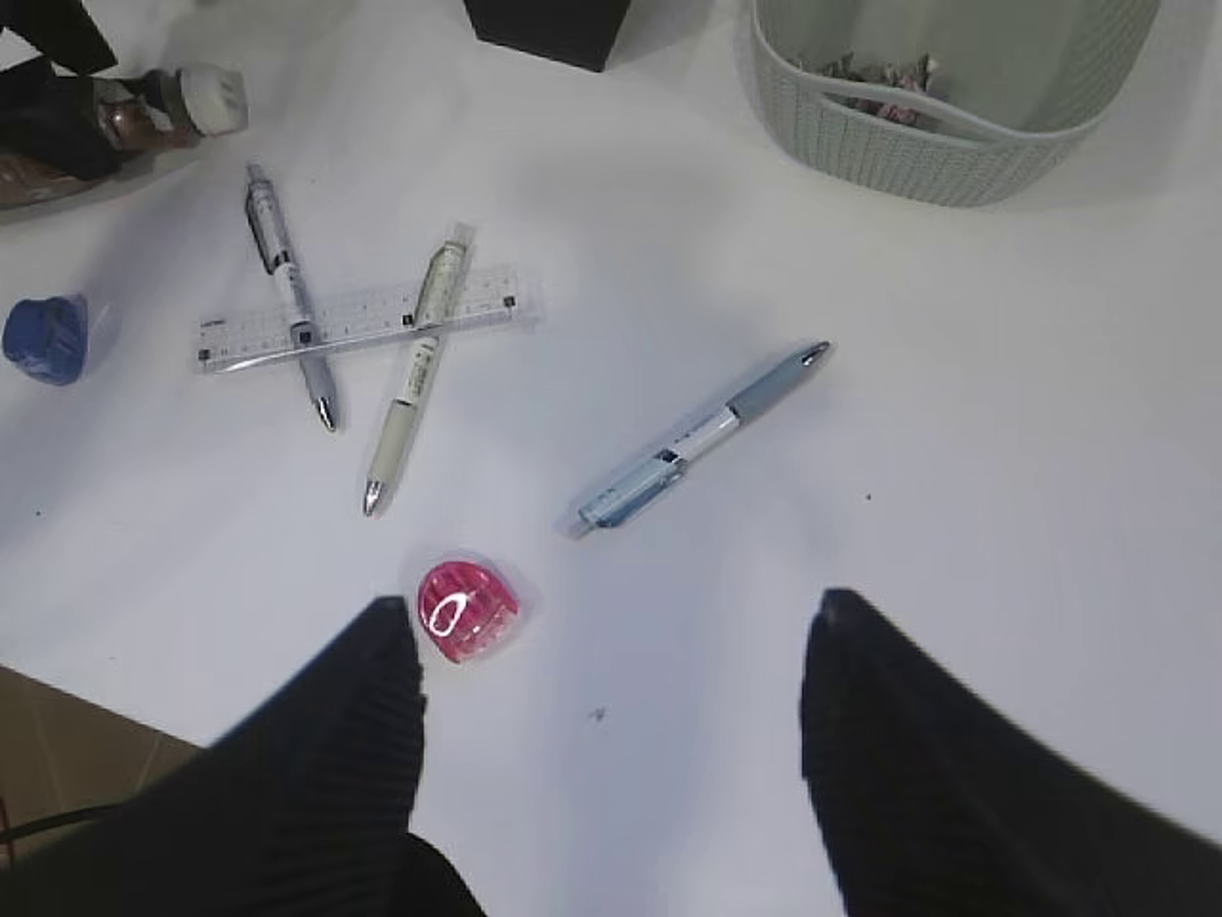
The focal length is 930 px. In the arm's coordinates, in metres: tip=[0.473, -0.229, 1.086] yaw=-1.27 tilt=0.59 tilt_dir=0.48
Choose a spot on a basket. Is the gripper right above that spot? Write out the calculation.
Basket: at (1033, 67)
Spot straight below the gripper: (673, 578)
Gap right in the picture ≈ 0.177 m
Gap up in the picture ≈ 0.243 m
Picture right, in the arm's axes = (cos(yaw), sin(yaw)) = (cos(-1.27), sin(-1.27)) = (0.296, -0.955)
Picture up, in the arm's axes = (-sin(yaw), cos(yaw)) = (0.955, 0.296)
Move = gap right × picture right + gap up × picture up = 0.177 × (0.296, -0.955) + 0.243 × (0.955, 0.296) = (0.284, -0.097) m
New position = tip + move = (0.473, -0.229) + (0.284, -0.097) = (0.757, -0.326) m
Length of the move = √(0.284² + (-0.097)²) = 0.300 m
Lined up (within 0.02 m)? 0.300 ≥ 0.02, so no
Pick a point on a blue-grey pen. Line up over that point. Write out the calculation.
Blue-grey pen: at (663, 469)
Spot straight below the gripper: (673, 578)
Gap right in the picture ≈ -0.004 m
Gap up in the picture ≈ 0.049 m
Picture right, in the arm's axes = (cos(yaw), sin(yaw)) = (cos(-1.27), sin(-1.27)) = (0.296, -0.955)
Picture up, in the arm's axes = (-sin(yaw), cos(yaw)) = (0.955, 0.296)
Move = gap right × picture right + gap up × picture up = -0.004 × (0.296, -0.955) + 0.049 × (0.955, 0.296) = (0.046, 0.018) m
New position = tip + move = (0.473, -0.229) + (0.046, 0.018) = (0.519, -0.211) m
Length of the move = √(0.046² + 0.018²) = 0.049 m
Lined up before the move (within 0.02 m)? 0.049 ≥ 0.02, so no
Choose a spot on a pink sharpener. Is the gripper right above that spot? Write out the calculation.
Pink sharpener: at (464, 602)
Spot straight below the gripper: (673, 578)
Gap right in the picture ≈ -0.090 m
Gap up in the picture ≈ -0.009 m
Picture right, in the arm's axes = (cos(yaw), sin(yaw)) = (cos(-1.27), sin(-1.27)) = (0.296, -0.955)
Picture up, in the arm's axes = (-sin(yaw), cos(yaw)) = (0.955, 0.296)
Move = gap right × picture right + gap up × picture up = -0.090 × (0.296, -0.955) + (-0.009) × (0.955, 0.296) = (-0.035, 0.083) m
New position = tip + move = (0.473, -0.229) + (-0.035, 0.083) = (0.438, -0.146) m
Length of the move = √((-0.035)² + 0.083²) = 0.090 m
Lined up (within 0.02 m)? 0.090 ≥ 0.02, so no
